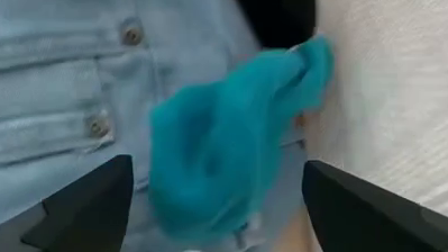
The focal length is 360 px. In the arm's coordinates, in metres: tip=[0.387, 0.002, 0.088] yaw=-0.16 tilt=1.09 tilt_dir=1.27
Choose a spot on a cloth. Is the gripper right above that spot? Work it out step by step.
Cloth: at (222, 122)
Where the gripper would land: (180, 238)
Gap right in the image ≈ 0.006 m
Gap up in the image ≈ 0.028 m
Image right, in the arm's axes = (cos(yaw), sin(yaw)) = (cos(-0.16), sin(-0.16)) = (0.987, -0.159)
Image up, in the arm's axes = (-sin(yaw), cos(yaw)) = (0.159, 0.987)
Move = gap right × image right + gap up × image up = 0.006 × (0.987, -0.159) + 0.028 × (0.159, 0.987) = (0.010, 0.027) m
Goal = tip + move = (0.387, 0.002) + (0.010, 0.027) = (0.397, 0.029) m
Distance to move = √(0.010² + 0.027²) = 0.029 m
Lined up (within 0.02 m)? 0.029 ≥ 0.02, so no
